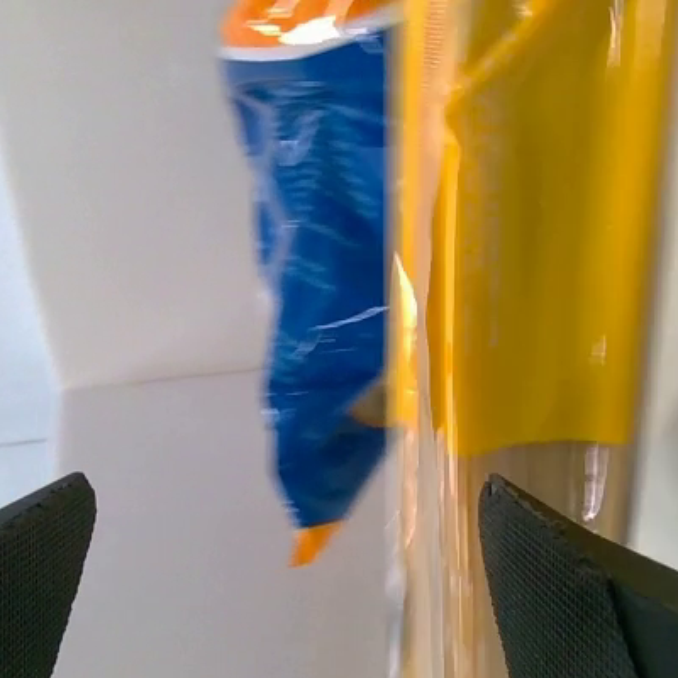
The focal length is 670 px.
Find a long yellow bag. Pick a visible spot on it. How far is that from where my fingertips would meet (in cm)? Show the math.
Where the fingertips would meet: pixel (281, 487), depth ~ 14.9 cm
Long yellow bag: pixel (536, 105), depth ~ 15.0 cm
Forward = object depth - fingertip depth = 15.0 - 14.9 = 0.1 cm
Right of the fingertips ~ 5.8 cm
Down from the fingertips ~ -8.6 cm
Straight-line distance = sqrt(forward**2 + right**2 + down**2) = sqrt(0.1**2 + 5.8**2 + (-8.6)**2) = 10.4 cm
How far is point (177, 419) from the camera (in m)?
0.480
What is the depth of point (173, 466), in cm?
44.2
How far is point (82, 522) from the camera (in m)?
0.147
